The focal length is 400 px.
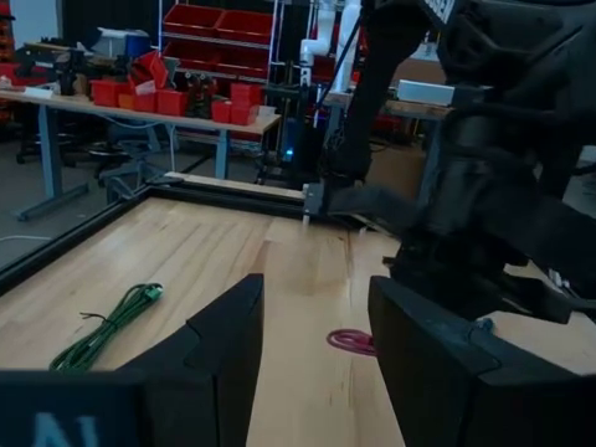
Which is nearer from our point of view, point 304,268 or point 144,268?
point 144,268

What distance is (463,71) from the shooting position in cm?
27.6

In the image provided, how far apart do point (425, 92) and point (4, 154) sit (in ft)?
12.652

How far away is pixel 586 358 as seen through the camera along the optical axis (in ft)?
1.558

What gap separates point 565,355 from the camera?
47.4cm

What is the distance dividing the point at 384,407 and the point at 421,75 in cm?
245.5

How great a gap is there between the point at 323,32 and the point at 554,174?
7.192 ft

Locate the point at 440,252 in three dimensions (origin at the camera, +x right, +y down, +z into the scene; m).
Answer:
(0.089, 0.018, 0.255)

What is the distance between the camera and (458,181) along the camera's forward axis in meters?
0.263

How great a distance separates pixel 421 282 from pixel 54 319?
368mm

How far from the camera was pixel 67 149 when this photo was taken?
3.639 metres

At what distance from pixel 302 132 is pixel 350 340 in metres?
3.183

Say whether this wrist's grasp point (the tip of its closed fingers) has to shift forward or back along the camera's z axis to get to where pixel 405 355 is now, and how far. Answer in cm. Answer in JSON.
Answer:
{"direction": "back", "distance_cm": 2.7}

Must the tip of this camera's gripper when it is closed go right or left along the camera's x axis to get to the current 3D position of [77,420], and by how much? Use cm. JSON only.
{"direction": "left", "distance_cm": 2.6}

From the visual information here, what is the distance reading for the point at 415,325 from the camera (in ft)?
0.255

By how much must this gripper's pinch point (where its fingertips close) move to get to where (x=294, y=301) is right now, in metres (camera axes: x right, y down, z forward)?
(-0.011, 0.077, 0.394)

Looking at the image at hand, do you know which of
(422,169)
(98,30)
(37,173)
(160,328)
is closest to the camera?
(160,328)

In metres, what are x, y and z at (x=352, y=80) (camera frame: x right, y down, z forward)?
(0.301, -0.802, 2.260)

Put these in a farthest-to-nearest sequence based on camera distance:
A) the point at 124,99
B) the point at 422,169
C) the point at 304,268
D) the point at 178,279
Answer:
the point at 422,169 → the point at 124,99 → the point at 304,268 → the point at 178,279

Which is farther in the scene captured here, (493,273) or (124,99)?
(124,99)

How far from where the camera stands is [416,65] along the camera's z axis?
97.13 inches

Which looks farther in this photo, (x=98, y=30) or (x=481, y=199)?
(x=98, y=30)

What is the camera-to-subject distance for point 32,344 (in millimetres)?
367

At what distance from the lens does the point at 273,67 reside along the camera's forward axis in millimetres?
4076

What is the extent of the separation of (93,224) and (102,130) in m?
3.583

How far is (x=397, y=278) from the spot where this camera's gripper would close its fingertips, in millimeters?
171

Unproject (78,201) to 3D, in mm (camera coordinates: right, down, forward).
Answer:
(-1646, -163, 2958)
